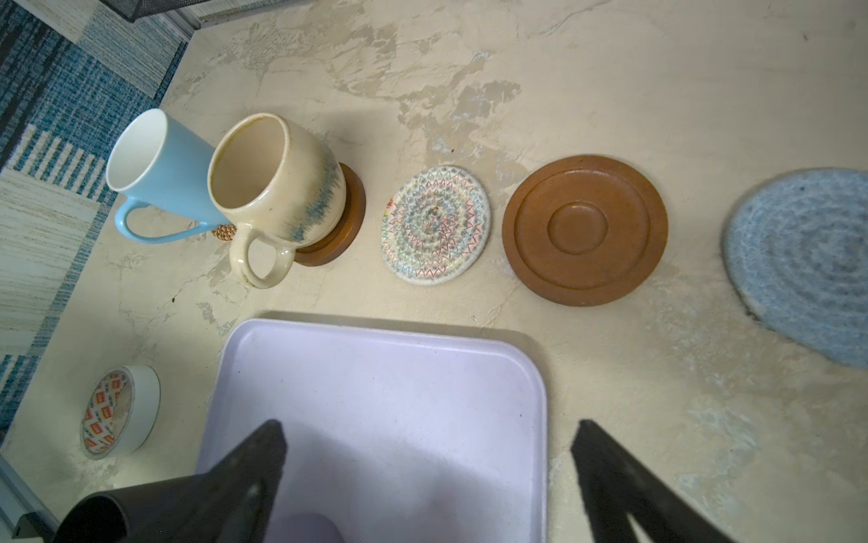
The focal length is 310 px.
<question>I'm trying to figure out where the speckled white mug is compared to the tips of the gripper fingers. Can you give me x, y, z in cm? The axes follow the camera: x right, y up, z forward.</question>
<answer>-11.5, 11.6, 13.4</answer>
